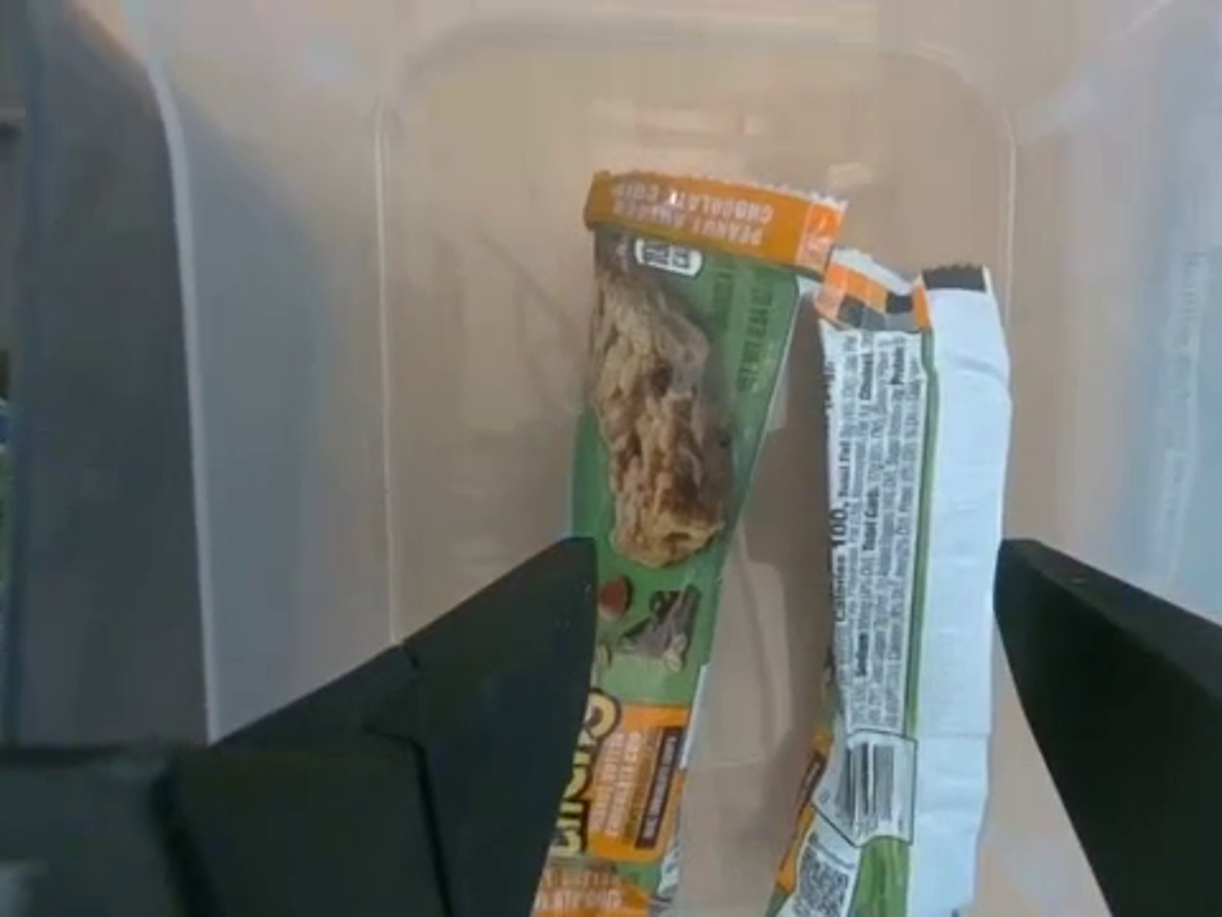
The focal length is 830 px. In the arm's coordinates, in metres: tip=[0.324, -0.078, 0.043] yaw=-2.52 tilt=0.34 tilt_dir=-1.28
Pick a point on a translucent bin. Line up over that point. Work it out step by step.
Translucent bin: pixel (286, 306)
Going straight down, the gripper lands at: (736, 545)
Offset right in the image ~ -0.081 m
Offset up in the image ~ 0.043 m
Image right, in the arm's axes = (cos(yaw), sin(yaw)) = (cos(-2.52), sin(-2.52)) = (-0.813, -0.582)
Image up, in the arm's axes = (-sin(yaw), cos(yaw)) = (0.582, -0.813)
Move = offset right * image right + offset up * image up = -0.081 * (-0.813, -0.582) + 0.043 * (0.582, -0.813) = (0.091, 0.012) m
New position = tip + move = (0.324, -0.078) + (0.091, 0.012) = (0.415, -0.066) m
Distance to move = sqrt(0.091**2 + 0.012**2) = 0.092 m
Already lined up (within 0.02 m)? 0.092 >= 0.02, so no
